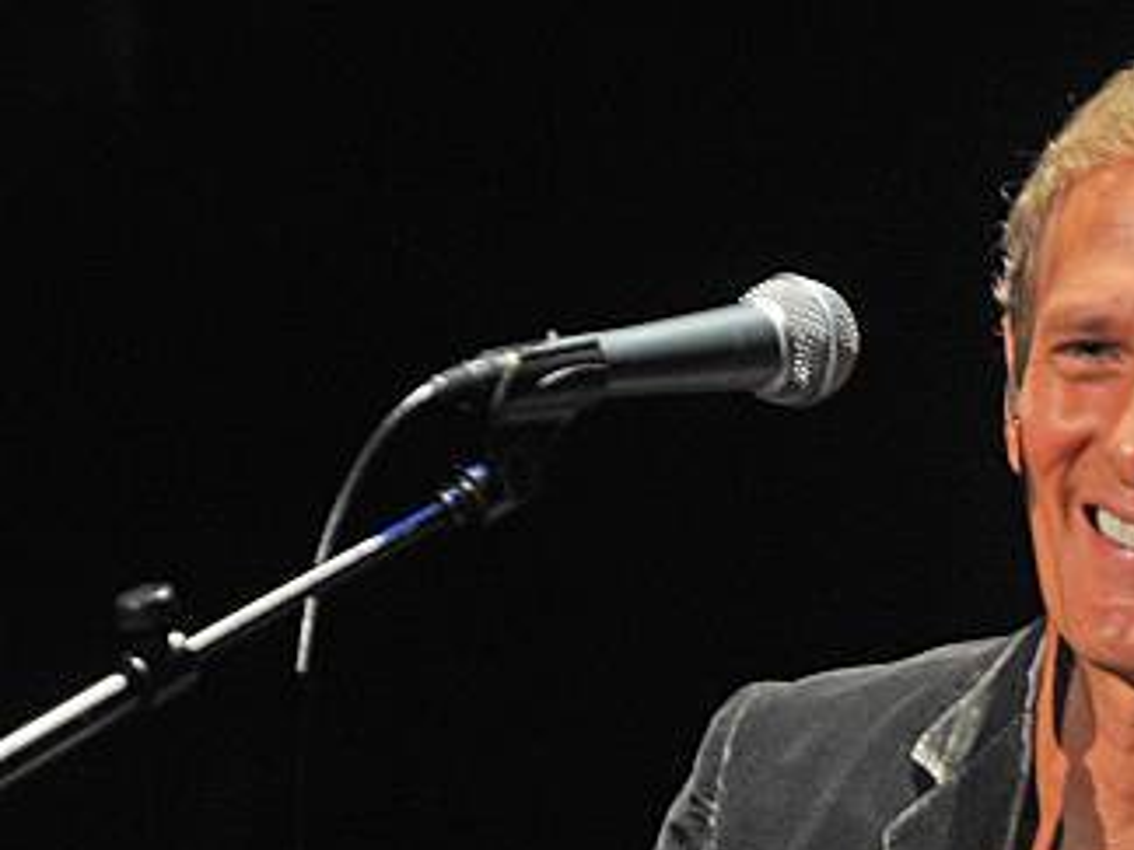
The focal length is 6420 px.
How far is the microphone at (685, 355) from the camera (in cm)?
483.2
